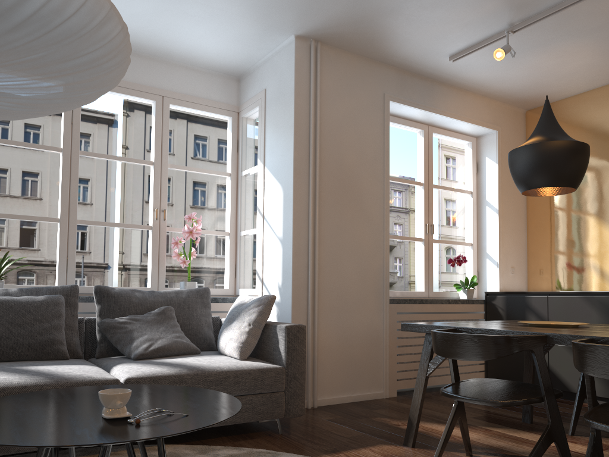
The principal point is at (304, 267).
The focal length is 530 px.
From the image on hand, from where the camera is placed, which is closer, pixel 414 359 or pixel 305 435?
pixel 305 435

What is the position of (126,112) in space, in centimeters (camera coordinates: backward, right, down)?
(-5240, -1769, -1552)

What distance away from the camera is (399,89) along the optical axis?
4.54m

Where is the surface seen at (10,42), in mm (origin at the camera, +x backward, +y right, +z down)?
(-1380, -772, -591)

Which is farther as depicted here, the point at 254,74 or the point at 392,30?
the point at 254,74

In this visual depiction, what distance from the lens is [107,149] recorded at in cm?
5418

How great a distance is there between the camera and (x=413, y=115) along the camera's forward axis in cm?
482

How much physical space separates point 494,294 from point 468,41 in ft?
7.35

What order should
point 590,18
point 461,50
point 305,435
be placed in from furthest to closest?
point 461,50
point 590,18
point 305,435

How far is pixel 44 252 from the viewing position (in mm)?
52414

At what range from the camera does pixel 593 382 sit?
6.82 ft

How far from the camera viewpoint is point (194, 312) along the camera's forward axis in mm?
3726

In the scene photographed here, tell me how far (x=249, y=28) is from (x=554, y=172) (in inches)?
95.1

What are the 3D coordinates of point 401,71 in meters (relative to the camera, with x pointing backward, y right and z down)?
(-4.56, 0.84, -1.70)

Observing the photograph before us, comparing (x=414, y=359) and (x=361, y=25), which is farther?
(x=414, y=359)

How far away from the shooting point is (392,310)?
14.4ft

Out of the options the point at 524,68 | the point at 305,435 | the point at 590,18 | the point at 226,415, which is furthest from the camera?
the point at 524,68

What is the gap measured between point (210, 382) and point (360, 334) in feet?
5.39

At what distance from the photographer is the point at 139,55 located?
4.28 metres

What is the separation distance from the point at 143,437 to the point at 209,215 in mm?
53463

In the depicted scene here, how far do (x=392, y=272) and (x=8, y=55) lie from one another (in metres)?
58.1

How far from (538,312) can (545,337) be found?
2497 millimetres

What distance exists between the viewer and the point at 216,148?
53989mm
